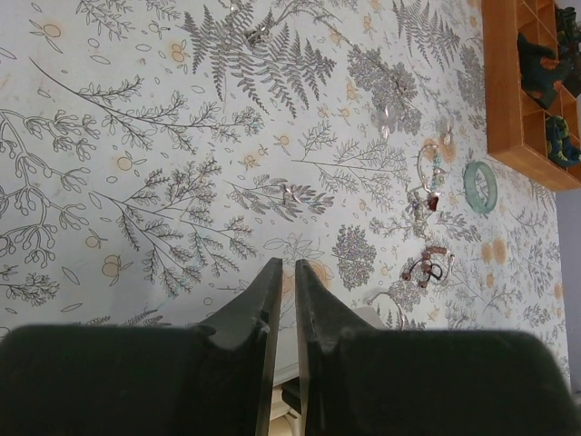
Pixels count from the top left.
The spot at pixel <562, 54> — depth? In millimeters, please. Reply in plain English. The spot at pixel <562, 54> has a depth from the camera of 631 mm.
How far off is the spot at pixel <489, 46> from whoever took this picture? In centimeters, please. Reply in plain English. The depth of the spot at pixel <489, 46> is 55.5 cm.
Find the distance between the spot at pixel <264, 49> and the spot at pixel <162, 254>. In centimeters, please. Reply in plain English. distance from the spot at pixel <264, 49> to the spot at pixel <162, 254> is roughly 19.8 cm
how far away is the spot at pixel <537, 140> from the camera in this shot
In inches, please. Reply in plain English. The spot at pixel <537, 140> lies at roughly 21.8 in from the camera.
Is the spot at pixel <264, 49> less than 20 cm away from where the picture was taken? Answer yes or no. no
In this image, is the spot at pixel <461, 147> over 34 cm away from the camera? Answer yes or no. yes
